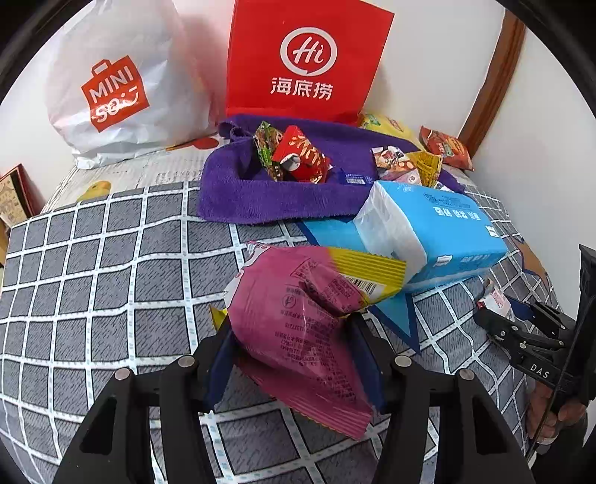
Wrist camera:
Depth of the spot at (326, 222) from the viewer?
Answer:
Estimated at 8.2 inches.
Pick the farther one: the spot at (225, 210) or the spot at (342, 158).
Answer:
It's the spot at (342, 158).
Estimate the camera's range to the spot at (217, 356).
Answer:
The depth is 3.1 inches.
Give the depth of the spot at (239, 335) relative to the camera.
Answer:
About 3.8 inches.
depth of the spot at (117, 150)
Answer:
The spot at (117, 150) sits about 9.0 inches away.
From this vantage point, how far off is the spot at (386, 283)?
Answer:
About 4.3 inches.
